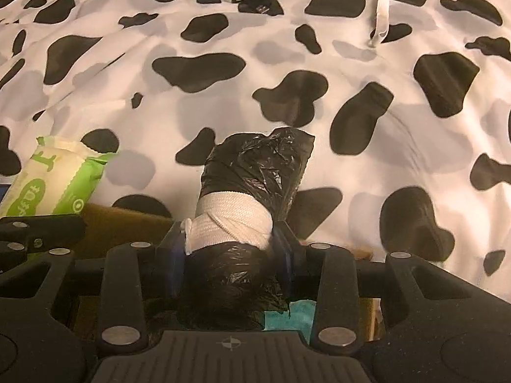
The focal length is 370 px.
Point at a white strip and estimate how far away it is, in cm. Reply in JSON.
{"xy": [228, 217], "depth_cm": 12.7}
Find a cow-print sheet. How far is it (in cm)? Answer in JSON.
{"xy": [471, 141], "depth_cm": 26.4}
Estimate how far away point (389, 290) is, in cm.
7.7
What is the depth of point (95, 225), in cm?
30.2
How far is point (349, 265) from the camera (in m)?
0.09
